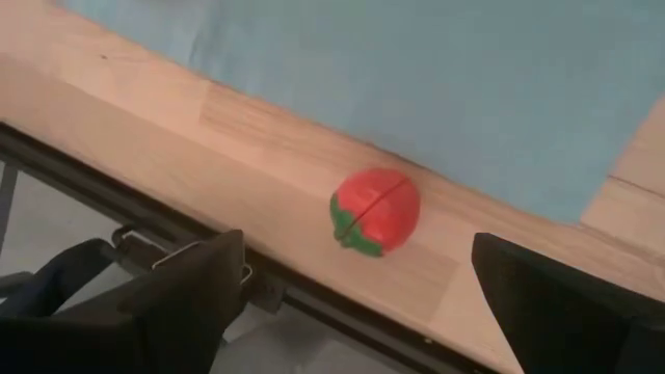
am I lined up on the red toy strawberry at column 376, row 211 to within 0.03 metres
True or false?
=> true
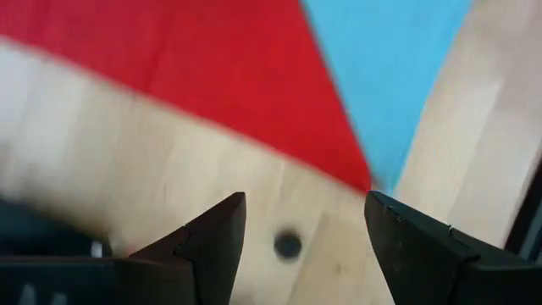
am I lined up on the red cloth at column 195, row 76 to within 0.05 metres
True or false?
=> false
